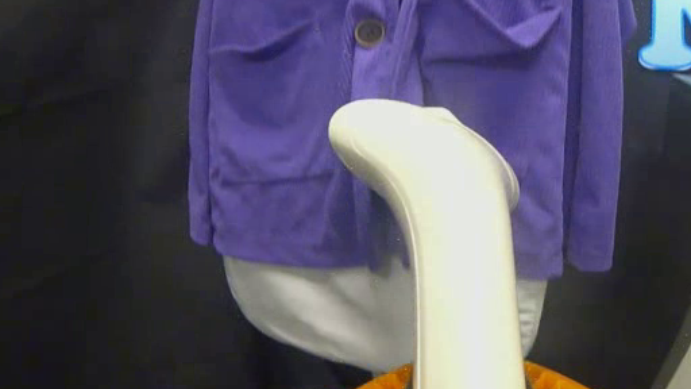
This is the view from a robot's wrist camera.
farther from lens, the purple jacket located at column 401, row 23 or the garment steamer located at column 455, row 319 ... The purple jacket.
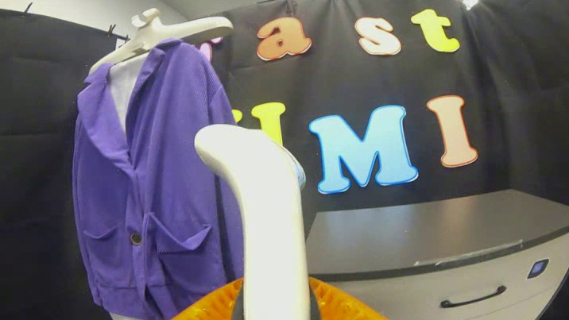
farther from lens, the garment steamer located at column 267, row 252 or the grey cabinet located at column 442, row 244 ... The grey cabinet.
